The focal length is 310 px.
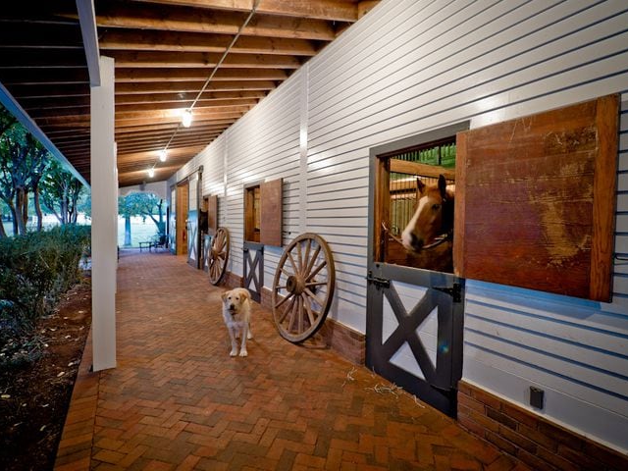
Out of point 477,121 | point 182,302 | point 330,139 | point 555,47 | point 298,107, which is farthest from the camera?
point 182,302

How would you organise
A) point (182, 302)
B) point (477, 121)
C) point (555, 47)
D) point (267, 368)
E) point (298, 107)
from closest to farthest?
1. point (555, 47)
2. point (477, 121)
3. point (267, 368)
4. point (298, 107)
5. point (182, 302)

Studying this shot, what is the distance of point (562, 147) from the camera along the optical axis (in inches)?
76.8

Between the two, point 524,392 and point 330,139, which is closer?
point 524,392

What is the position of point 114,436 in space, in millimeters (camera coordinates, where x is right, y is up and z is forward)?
(-1618, -1627, 2511)

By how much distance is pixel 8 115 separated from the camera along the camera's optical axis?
29.2 feet

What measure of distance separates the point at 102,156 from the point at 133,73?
7.13 feet

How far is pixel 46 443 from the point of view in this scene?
98.4 inches

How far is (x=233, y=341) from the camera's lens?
408 centimetres

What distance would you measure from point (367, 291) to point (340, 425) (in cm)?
154

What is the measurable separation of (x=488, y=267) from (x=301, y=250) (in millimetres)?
3064

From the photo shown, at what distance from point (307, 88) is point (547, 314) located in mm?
4504

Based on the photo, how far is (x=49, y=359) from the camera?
155 inches

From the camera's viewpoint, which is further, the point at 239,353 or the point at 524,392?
the point at 239,353

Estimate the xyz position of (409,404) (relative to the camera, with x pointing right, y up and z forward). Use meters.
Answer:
(0.94, -1.66, 3.05)

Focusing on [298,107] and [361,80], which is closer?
[361,80]

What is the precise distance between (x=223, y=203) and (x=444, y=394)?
7711 mm

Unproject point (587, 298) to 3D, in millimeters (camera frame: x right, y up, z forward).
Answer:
(1614, -374, 1846)

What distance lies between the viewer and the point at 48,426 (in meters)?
2.70

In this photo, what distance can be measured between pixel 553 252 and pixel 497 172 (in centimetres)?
67

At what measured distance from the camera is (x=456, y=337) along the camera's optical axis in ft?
9.15

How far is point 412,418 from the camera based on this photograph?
2817mm

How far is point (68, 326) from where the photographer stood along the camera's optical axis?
5197 millimetres
